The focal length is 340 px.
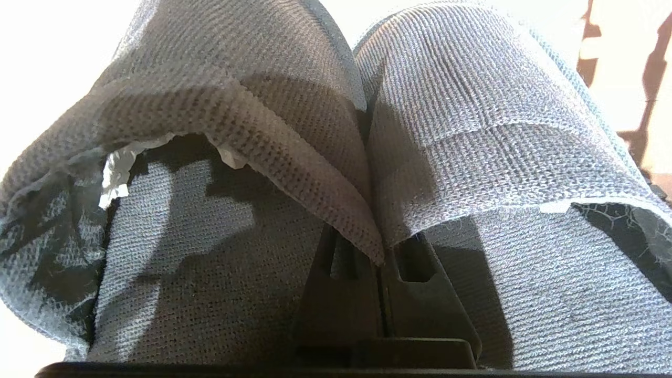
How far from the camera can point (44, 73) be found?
0.40m

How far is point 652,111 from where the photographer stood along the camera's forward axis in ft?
1.47

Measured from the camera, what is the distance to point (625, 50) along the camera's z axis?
41.9 centimetres

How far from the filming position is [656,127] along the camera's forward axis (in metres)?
0.46

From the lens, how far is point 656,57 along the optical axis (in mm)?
422

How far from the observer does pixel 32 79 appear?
399mm

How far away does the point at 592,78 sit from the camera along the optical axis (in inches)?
17.00

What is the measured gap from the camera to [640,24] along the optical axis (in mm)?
408

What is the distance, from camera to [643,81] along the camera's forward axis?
433 millimetres
